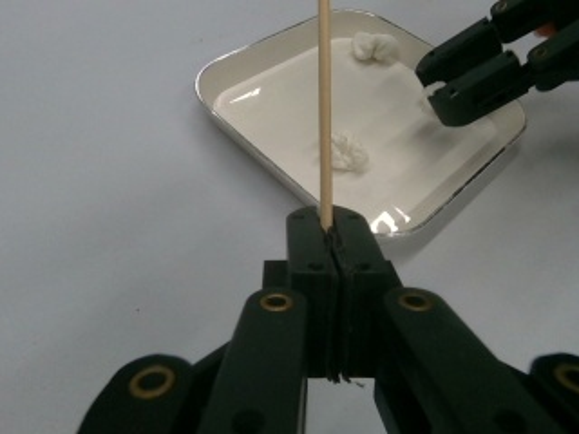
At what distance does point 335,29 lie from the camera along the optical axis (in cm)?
27.7

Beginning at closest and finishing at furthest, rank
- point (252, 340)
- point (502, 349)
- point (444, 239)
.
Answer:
point (252, 340), point (502, 349), point (444, 239)

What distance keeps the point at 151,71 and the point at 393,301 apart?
232mm

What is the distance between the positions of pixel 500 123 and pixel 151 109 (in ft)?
0.681

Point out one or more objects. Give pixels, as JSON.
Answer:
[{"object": "thin wooden skewer", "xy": [324, 109]}]

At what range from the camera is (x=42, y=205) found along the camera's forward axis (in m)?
0.183

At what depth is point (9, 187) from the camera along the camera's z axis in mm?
188

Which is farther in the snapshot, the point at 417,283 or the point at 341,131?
the point at 341,131

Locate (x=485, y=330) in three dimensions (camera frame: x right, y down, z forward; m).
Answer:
(0.083, 0.048, 0.167)

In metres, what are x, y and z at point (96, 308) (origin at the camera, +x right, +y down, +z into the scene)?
(-0.078, 0.037, 0.158)

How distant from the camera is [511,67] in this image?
174 mm

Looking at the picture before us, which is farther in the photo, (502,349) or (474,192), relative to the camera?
(474,192)

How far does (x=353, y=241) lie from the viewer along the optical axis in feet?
0.293

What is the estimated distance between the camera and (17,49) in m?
0.249

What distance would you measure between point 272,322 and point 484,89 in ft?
0.542

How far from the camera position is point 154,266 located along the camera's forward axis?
0.560ft

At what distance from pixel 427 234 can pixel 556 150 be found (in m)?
0.112

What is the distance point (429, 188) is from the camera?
207 millimetres
